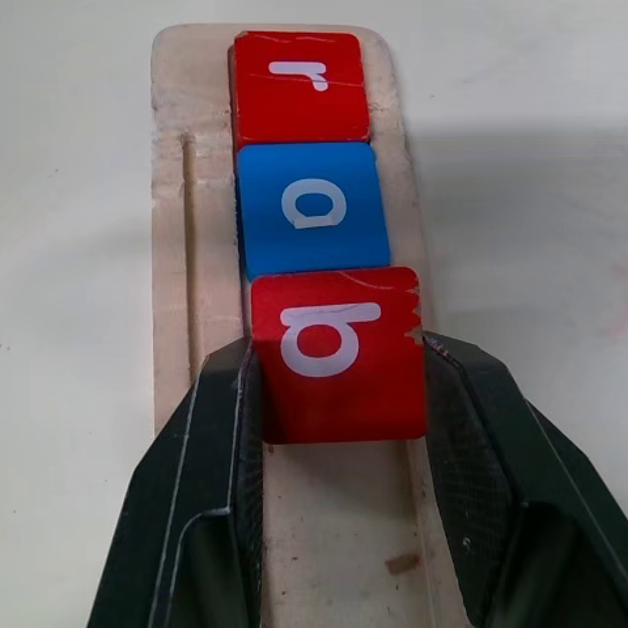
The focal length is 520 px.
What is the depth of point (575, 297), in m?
0.135
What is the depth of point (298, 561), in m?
0.104
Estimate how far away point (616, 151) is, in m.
0.149
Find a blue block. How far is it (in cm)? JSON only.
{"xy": [312, 203], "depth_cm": 12.0}
